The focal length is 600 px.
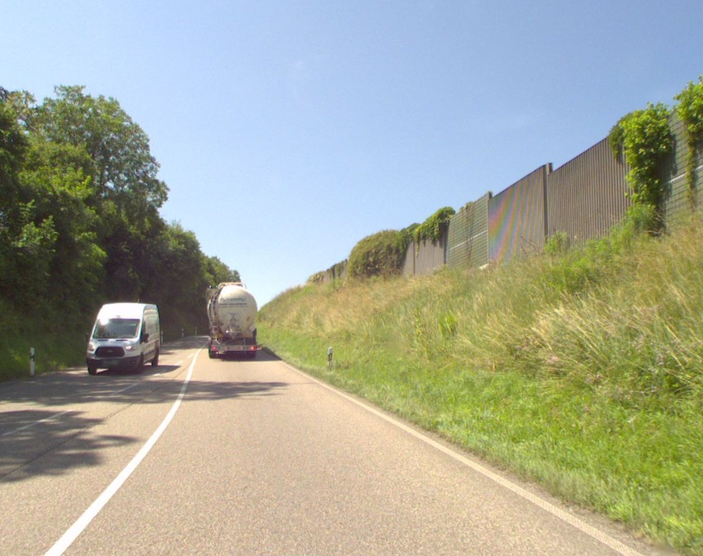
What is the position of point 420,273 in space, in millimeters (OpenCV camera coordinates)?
(3362, -98, 32139)

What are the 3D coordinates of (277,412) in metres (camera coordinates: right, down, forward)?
(-1.44, 2.52, 11.03)

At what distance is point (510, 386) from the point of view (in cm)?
1150

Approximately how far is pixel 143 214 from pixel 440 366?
38.0 meters

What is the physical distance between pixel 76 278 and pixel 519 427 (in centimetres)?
3071

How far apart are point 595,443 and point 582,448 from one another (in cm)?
21

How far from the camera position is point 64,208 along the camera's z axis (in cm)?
2989

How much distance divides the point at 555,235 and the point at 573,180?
1.87 m

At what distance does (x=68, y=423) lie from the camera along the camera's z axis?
9933 mm

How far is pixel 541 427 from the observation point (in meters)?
8.21

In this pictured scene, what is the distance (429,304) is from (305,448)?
16.0 m

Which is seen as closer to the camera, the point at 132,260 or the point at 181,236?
the point at 132,260

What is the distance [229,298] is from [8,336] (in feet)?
33.5

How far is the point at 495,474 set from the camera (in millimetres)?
6318

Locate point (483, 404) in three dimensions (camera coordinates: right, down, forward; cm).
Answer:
(223, 222, 1071)

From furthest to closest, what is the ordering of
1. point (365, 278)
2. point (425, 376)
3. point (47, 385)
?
point (365, 278) > point (47, 385) > point (425, 376)

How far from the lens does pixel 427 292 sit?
2589cm

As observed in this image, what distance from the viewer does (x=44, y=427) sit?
31.1 ft

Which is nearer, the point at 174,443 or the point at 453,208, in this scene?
the point at 174,443

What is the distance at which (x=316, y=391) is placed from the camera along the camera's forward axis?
14552mm

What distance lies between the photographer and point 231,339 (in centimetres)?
2910

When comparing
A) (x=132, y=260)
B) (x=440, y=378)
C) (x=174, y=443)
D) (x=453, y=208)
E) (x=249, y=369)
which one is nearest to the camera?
(x=174, y=443)

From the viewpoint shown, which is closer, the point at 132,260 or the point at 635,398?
the point at 635,398
